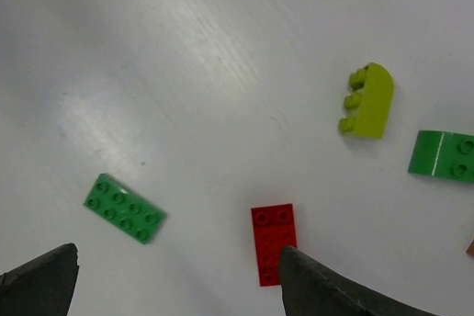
* **max dimension of the green lego near (111, 200):** 6 centimetres
* **nearer to lens (the yellow-green lego near (366, 105) / the green lego near (111, 200)):** the yellow-green lego
* **depth reading for the red lego near (275, 232):** 27 centimetres
